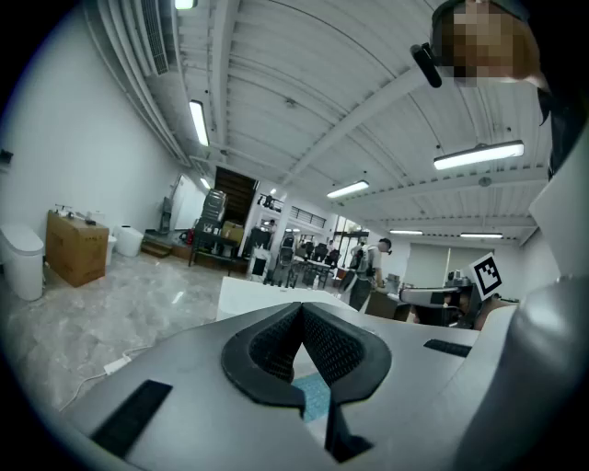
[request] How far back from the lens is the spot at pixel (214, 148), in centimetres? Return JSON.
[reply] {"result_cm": 282.7}
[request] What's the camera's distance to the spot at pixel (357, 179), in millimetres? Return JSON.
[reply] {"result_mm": 2830}
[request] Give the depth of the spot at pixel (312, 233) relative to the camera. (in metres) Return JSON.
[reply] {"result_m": 6.126}
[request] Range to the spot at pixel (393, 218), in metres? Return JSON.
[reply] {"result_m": 4.140}
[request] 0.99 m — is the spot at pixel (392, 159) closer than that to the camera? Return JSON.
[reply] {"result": false}
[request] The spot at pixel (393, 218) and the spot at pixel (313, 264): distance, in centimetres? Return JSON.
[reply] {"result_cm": 311.5}
